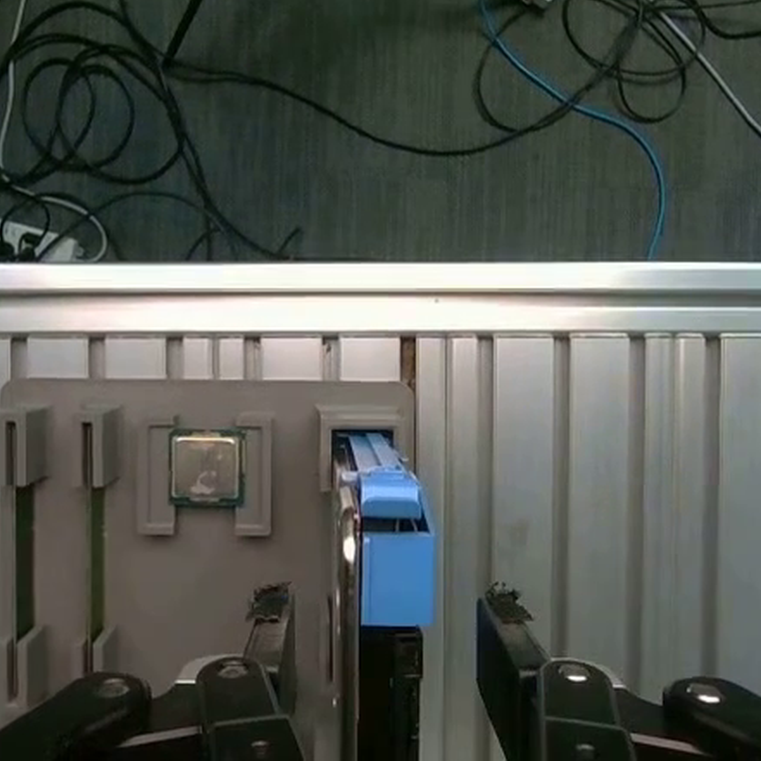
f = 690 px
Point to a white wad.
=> I can't spot any white wad.
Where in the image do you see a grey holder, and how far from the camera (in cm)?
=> [137, 625], 34.4 centimeters
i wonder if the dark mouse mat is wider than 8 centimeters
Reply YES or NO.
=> I don't see a dark mouse mat.
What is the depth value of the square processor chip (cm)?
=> It's 32.9 centimeters away.
